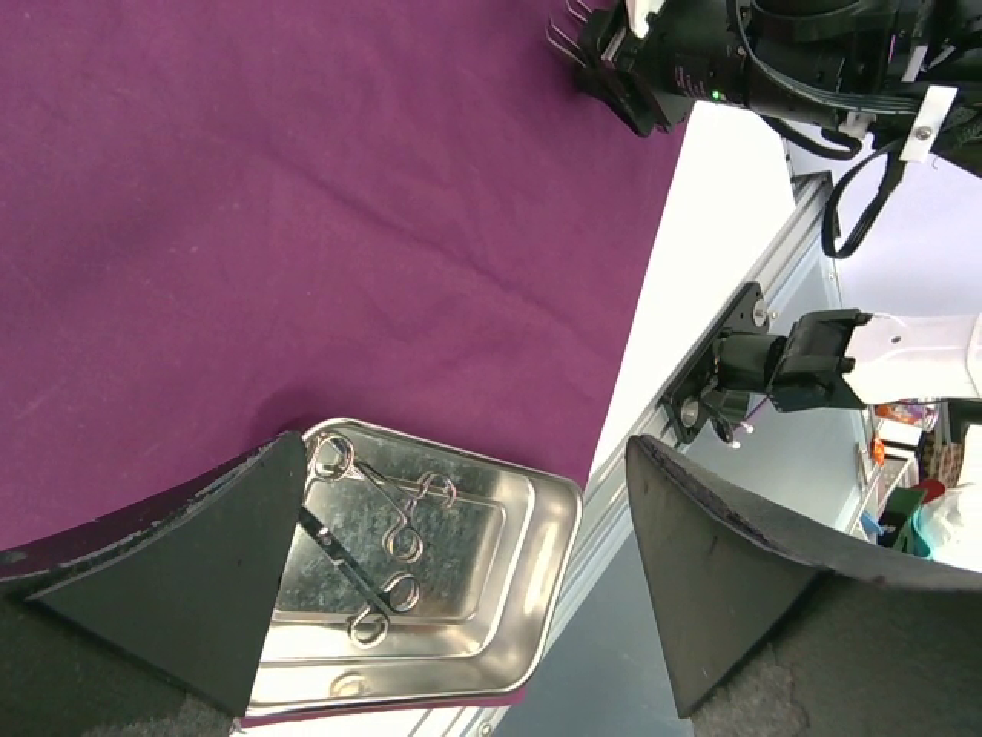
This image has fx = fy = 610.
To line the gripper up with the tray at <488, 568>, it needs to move 0.004 m right.
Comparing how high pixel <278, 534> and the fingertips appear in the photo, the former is lower.
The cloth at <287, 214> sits 0.230 m from the gripper's fingertips.
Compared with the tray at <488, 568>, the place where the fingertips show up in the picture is higher.
